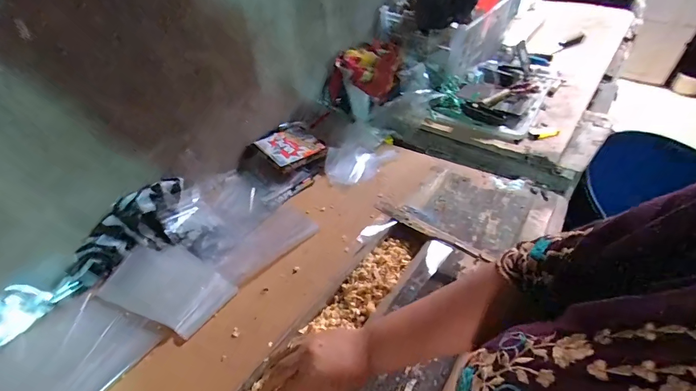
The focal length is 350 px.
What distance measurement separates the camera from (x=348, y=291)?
51.7cm

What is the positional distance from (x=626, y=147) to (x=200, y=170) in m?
1.073

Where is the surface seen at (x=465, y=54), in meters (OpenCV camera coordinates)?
(0.352, -0.423, 1.043)

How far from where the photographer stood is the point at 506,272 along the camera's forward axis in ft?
1.181

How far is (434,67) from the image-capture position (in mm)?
1095

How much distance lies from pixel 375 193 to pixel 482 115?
1.260ft

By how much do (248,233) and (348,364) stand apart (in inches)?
17.04

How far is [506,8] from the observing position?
3.629ft

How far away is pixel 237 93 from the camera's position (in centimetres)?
81.1

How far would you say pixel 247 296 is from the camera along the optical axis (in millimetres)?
623

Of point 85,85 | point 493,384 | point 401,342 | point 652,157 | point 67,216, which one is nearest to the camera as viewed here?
point 493,384

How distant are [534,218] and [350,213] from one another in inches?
14.77

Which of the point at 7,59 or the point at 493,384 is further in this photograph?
the point at 7,59

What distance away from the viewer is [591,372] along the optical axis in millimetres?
196

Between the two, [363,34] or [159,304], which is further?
[363,34]

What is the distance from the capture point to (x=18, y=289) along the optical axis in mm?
581

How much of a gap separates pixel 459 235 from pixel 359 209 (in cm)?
22.4

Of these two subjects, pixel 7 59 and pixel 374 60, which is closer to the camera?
pixel 7 59

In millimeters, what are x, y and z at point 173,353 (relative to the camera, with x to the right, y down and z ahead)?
(-272, 246, 543)

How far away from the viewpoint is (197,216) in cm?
75.8

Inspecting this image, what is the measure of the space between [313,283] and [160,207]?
1.141ft

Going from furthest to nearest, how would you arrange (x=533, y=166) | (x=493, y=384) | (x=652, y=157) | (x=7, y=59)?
1. (x=652, y=157)
2. (x=533, y=166)
3. (x=7, y=59)
4. (x=493, y=384)

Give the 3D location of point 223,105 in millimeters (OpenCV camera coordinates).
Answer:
(-282, -205, 793)
